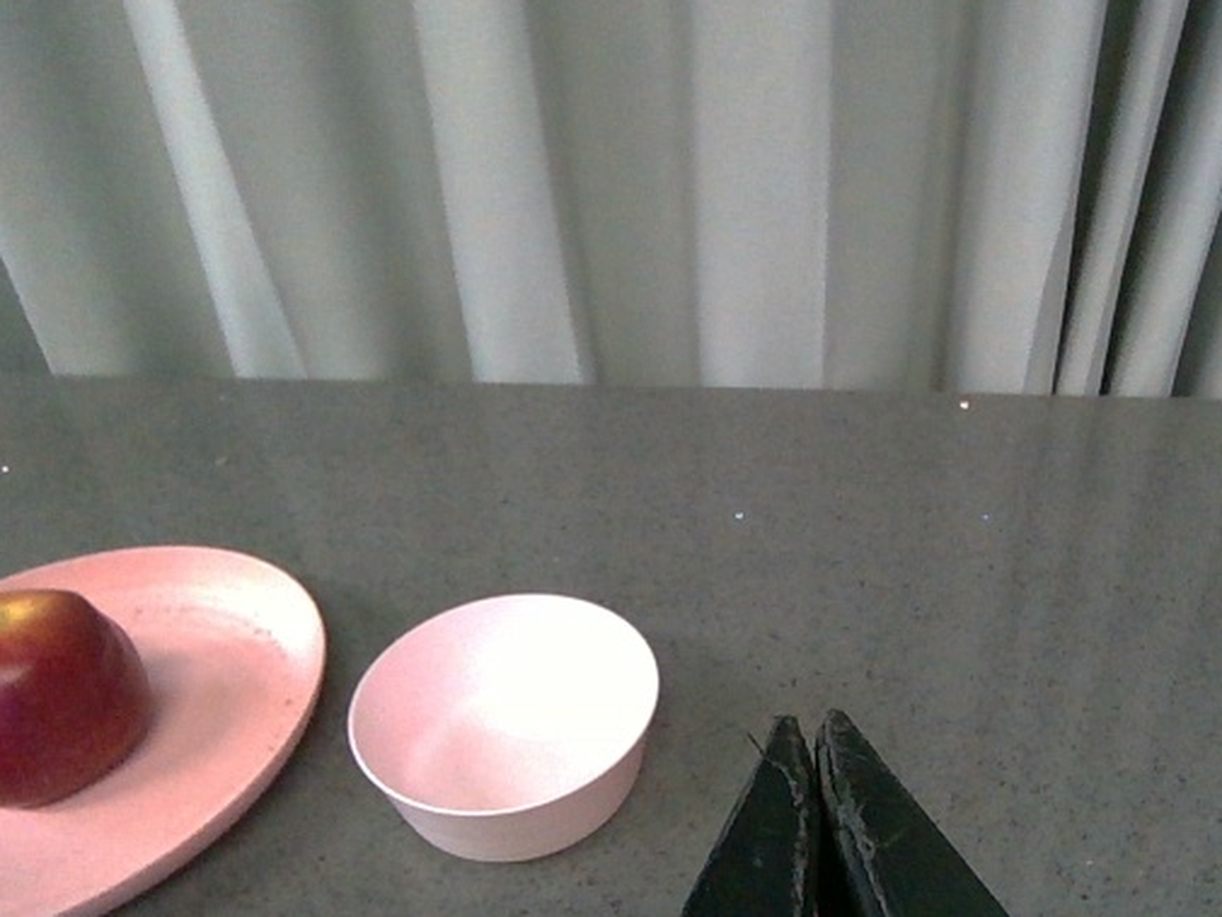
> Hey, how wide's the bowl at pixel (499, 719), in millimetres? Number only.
123
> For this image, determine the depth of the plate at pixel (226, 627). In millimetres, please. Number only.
483
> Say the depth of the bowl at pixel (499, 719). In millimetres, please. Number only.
433
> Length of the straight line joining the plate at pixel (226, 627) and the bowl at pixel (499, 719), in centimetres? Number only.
16.3
